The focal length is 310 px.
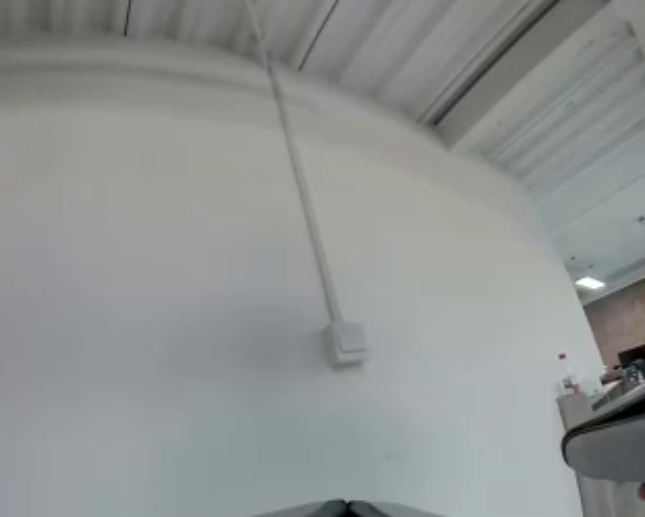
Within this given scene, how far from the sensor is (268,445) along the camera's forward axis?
0.494m

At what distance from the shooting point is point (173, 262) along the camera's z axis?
630 millimetres

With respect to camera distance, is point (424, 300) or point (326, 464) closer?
point (326, 464)

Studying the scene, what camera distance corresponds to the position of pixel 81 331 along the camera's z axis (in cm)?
47.8

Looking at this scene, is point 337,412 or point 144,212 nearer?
point 337,412

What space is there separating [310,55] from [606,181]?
2.958 m

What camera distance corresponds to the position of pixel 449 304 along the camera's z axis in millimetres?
965

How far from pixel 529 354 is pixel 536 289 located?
49.3cm

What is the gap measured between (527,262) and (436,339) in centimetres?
108.2

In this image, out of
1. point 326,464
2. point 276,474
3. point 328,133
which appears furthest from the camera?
point 328,133

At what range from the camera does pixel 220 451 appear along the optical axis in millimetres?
456

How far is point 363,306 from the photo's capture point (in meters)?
0.788

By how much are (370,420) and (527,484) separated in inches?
25.67

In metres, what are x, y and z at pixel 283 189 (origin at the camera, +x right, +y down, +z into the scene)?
(-0.110, -0.193, 0.903)

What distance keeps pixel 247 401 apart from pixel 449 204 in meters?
1.213

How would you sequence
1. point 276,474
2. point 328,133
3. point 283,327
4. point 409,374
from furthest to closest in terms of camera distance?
point 328,133, point 409,374, point 283,327, point 276,474

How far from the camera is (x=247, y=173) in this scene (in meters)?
0.880

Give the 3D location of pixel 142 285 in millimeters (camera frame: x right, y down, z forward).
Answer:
(-348, 38, 573)

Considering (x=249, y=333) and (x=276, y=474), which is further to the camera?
(x=249, y=333)

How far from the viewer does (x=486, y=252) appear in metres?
1.314

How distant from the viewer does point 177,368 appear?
51.1 cm

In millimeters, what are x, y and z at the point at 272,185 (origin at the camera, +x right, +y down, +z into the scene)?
(-137, -203, 894)

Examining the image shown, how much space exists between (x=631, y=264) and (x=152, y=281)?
682.1cm
